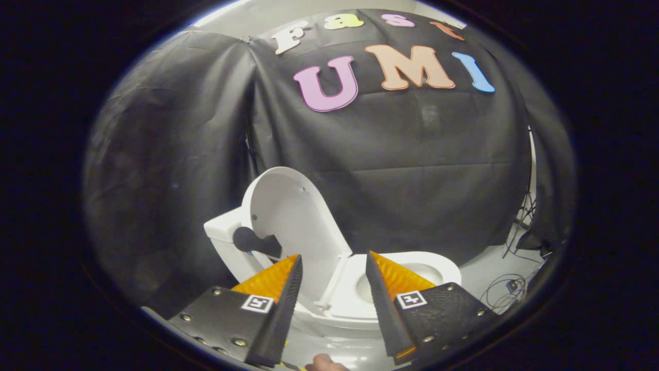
Query: What's the depth of the spot at pixel (x=329, y=272) in this frame? Roughly is fine. Spell it out.
Result: Forty-eight centimetres
Query: Range to the toilet lid? Roughly is fine. Spell it out. Answer "N/A" if you can't see it.
Result: Forty-four centimetres
